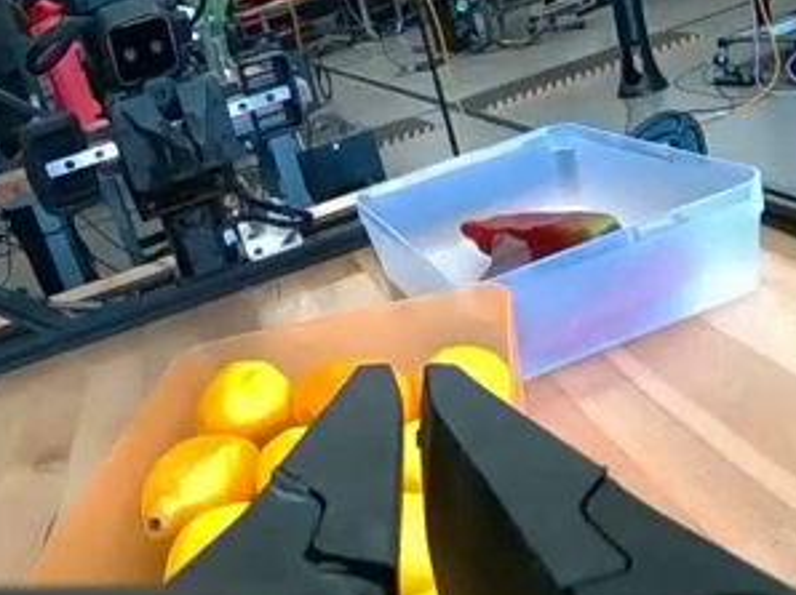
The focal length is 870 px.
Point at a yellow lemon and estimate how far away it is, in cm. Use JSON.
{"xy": [199, 481], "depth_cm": 37.4}
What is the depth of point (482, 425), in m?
0.08
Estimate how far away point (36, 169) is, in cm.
55.9
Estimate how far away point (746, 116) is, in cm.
336.9
